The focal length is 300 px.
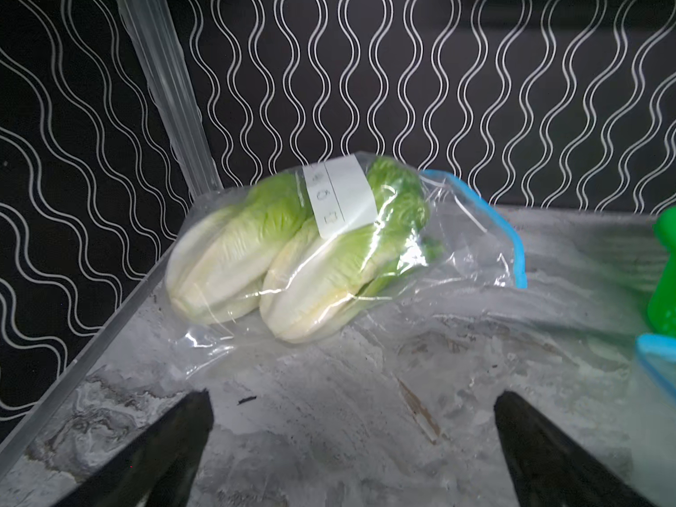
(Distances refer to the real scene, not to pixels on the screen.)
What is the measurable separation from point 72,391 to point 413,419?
0.295m

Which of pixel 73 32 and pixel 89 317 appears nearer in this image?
pixel 73 32

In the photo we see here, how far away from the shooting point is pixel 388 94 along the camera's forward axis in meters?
0.415

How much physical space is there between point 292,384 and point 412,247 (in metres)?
0.149

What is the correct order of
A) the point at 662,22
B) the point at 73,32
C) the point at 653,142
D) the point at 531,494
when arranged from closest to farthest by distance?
the point at 531,494, the point at 73,32, the point at 662,22, the point at 653,142

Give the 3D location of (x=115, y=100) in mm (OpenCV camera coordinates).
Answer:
(-236, -153, 326)

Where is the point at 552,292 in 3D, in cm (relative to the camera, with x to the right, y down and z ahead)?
(23.7, 3.9, 31.8)

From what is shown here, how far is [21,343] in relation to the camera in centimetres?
27.1

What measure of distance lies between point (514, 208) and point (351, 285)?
1.065 ft

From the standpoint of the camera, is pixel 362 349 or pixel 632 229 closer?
pixel 362 349

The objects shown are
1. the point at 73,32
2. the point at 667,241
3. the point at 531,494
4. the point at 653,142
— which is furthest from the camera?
the point at 653,142

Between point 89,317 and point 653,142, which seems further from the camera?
point 653,142

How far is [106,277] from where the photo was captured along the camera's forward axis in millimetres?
340

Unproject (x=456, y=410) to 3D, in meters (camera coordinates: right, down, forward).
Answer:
(0.095, 0.117, 0.237)

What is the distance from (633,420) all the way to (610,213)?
314 millimetres

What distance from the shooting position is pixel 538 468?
77 mm

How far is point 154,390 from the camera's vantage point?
0.877 feet

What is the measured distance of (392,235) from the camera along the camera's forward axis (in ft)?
0.818

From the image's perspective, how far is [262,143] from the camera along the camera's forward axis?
49.4 cm

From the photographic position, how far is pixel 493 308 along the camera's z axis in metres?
0.306

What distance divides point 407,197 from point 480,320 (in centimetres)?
14.4

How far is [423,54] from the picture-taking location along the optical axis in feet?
1.231

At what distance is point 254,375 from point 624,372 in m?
0.324
